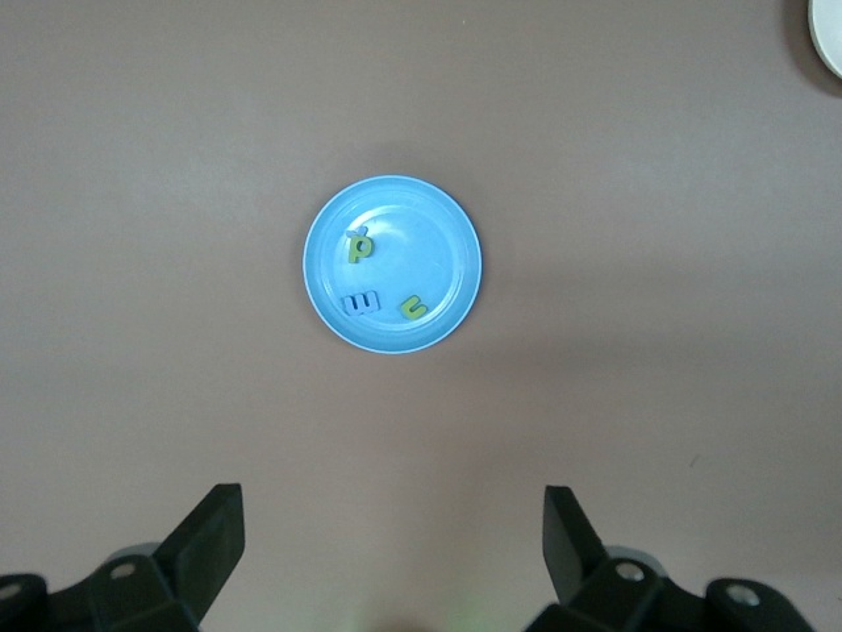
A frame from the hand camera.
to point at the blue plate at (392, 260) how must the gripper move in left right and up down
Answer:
2.8 centimetres left, 9.6 centimetres up
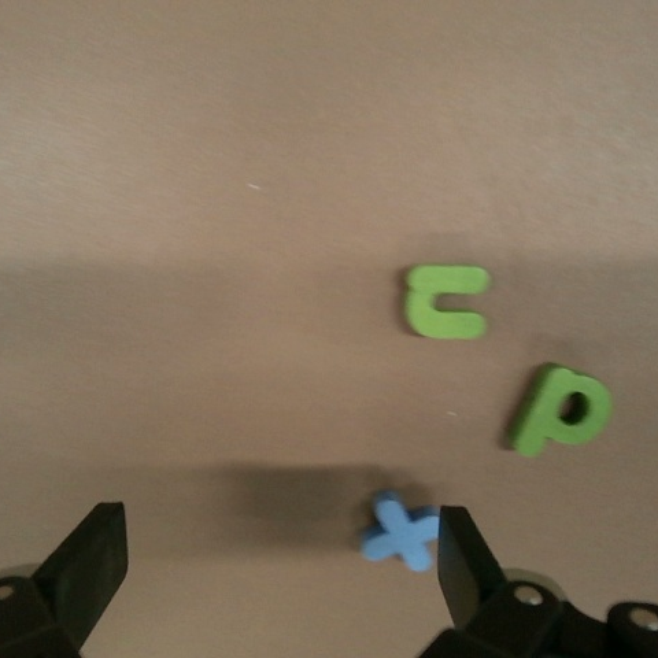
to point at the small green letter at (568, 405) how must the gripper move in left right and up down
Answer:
9.6 centimetres right, 3.7 centimetres up
